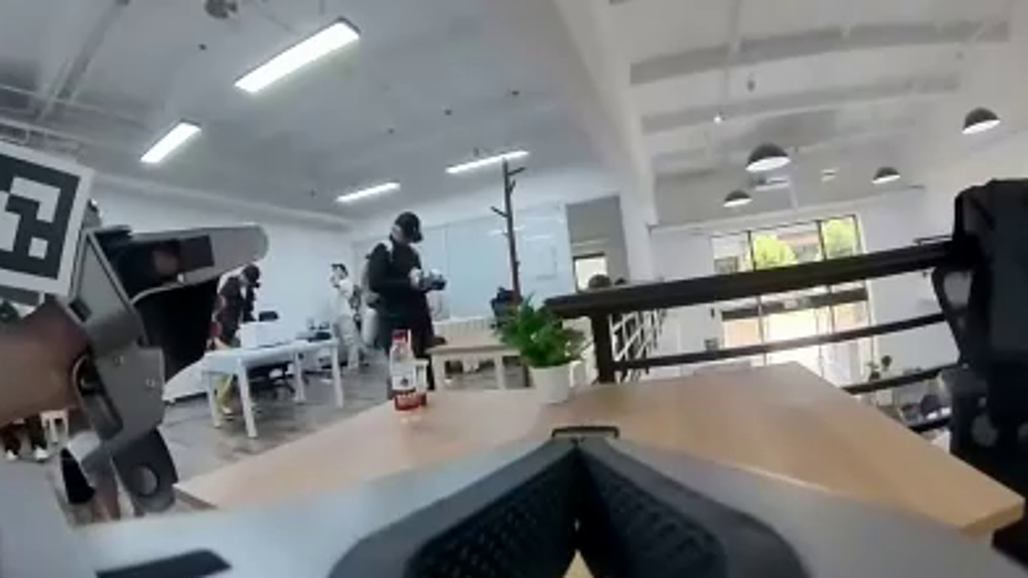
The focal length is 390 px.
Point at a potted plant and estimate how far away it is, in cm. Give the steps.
Position in the image: (534, 333)
Opposite edges: (518, 304), (568, 374)
Size in pixels = sqrt((568 - 518)^2 + (374 - 304)^2) = 86 px
Actual size ≈ 21.9 cm
Depth = focal length * actual size / size in pixels = 390 * 21.9 / 86 = 99.3 cm
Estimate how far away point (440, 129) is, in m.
6.083
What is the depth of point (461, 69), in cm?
453.1
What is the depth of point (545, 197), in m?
6.570
